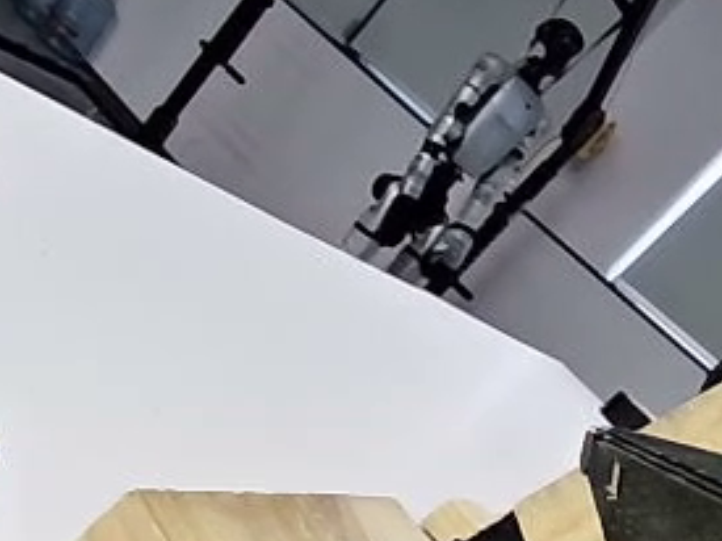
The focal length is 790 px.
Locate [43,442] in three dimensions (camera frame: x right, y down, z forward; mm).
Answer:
(-88, 47, 211)

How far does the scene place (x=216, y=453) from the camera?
27.7 cm

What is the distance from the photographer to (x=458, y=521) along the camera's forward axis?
0.339 meters

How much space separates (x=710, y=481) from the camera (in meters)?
0.076

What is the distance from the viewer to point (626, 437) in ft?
0.310

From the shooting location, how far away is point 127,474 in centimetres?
22.7

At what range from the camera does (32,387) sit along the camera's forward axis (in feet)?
0.754

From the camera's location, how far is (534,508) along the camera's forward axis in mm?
252

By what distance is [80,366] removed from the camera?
0.851ft

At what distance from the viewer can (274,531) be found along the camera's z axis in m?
0.206
